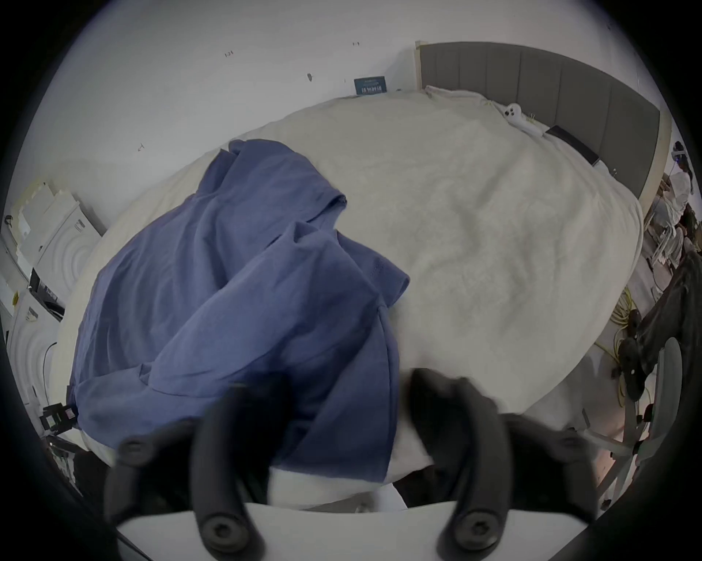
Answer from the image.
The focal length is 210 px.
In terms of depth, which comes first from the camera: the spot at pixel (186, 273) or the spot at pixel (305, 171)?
The spot at pixel (186, 273)
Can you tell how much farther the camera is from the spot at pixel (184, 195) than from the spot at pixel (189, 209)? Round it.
0.09 m
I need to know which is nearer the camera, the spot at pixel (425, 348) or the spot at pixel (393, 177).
The spot at pixel (425, 348)
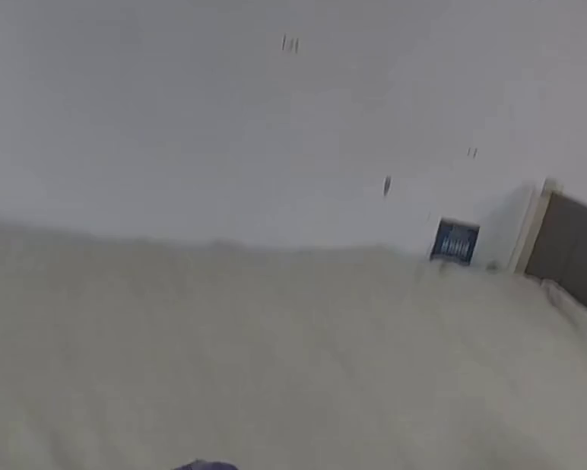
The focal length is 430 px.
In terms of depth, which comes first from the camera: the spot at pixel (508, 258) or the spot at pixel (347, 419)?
The spot at pixel (347, 419)
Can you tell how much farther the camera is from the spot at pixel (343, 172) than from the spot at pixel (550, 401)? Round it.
0.50 m
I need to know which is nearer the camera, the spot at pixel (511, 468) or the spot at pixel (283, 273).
The spot at pixel (511, 468)
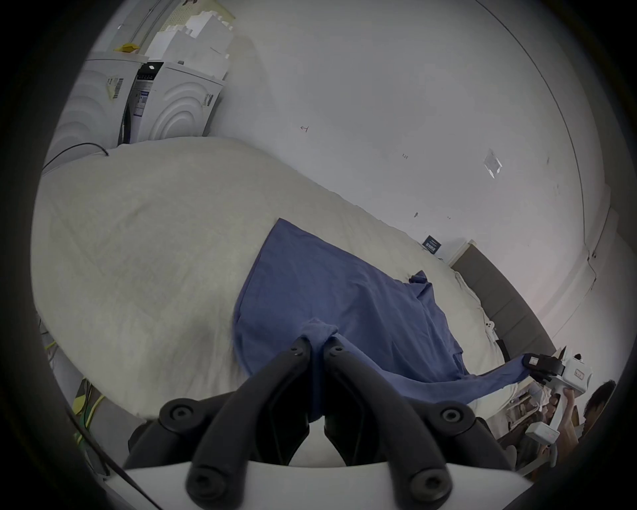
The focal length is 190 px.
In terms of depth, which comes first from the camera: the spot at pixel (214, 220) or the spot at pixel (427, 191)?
The spot at pixel (214, 220)
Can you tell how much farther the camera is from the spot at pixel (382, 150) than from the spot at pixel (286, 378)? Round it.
0.98 m
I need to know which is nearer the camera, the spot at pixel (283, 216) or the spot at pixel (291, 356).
The spot at pixel (291, 356)
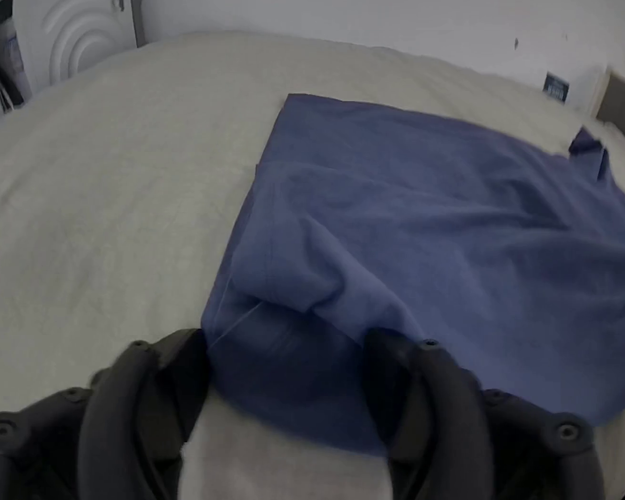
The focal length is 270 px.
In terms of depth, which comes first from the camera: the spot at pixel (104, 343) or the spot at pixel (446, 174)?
The spot at pixel (104, 343)
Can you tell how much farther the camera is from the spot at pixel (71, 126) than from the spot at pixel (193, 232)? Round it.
0.07 m
